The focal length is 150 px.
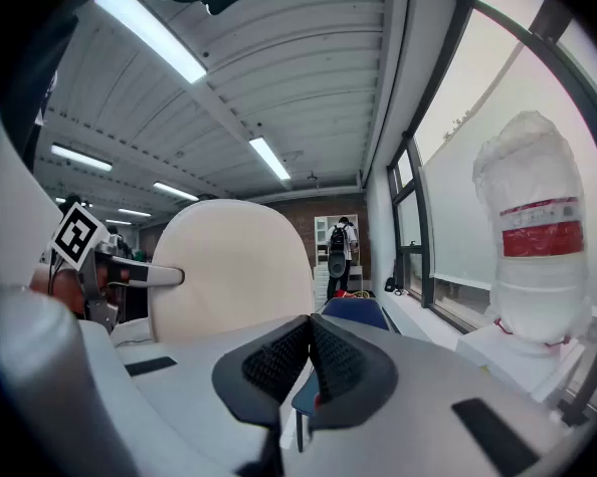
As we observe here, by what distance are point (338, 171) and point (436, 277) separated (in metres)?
3.139

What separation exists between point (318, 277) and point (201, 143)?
3.568 m

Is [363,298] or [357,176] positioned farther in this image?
[357,176]

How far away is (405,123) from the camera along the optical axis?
1.454 meters

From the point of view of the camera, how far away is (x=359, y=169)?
11.053ft

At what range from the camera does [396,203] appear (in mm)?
2348

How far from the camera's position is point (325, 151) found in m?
2.742

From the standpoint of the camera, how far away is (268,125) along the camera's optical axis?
2023 mm

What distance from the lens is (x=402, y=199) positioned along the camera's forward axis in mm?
2112

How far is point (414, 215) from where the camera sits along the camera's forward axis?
183.3 centimetres

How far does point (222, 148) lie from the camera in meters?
2.470

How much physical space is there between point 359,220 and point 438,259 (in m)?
2.609

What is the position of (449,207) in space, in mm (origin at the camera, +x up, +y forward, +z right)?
(313, 1085, 1495)

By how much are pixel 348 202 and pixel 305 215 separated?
1.246 metres

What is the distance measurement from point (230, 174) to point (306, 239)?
2.586 m

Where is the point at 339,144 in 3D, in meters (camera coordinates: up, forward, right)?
(1.771, 2.500, 0.739)

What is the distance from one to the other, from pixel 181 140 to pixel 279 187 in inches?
111.35

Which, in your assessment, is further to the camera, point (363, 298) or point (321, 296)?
point (321, 296)

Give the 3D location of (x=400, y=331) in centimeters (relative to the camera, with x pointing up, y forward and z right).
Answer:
(-118.3, 148.5, 125.9)

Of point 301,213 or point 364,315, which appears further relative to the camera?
point 301,213

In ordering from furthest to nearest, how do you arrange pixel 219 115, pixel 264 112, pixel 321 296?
pixel 321 296 > pixel 264 112 > pixel 219 115

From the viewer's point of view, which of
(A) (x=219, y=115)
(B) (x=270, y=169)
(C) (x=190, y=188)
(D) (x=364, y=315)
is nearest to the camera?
(D) (x=364, y=315)

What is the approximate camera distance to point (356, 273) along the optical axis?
3114 mm
